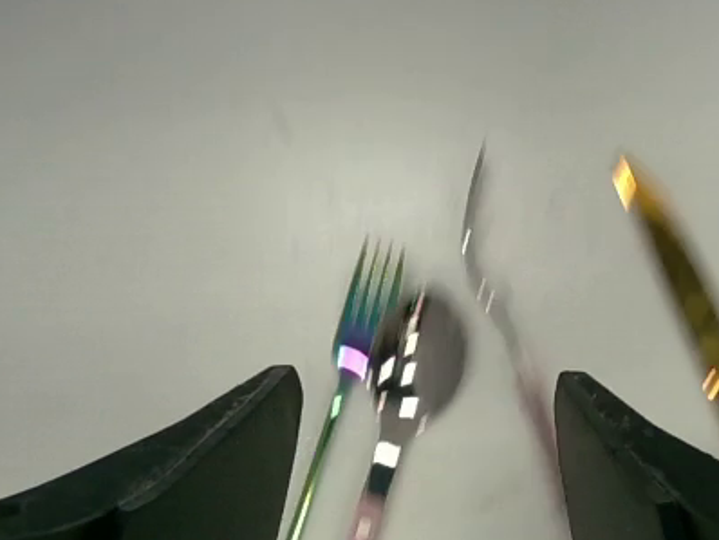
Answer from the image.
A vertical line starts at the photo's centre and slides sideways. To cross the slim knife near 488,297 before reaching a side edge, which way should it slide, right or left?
Right.
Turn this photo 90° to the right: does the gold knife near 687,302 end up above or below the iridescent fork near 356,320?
Below.
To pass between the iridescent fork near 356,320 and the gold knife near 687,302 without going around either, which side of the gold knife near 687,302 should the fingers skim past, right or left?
Left.
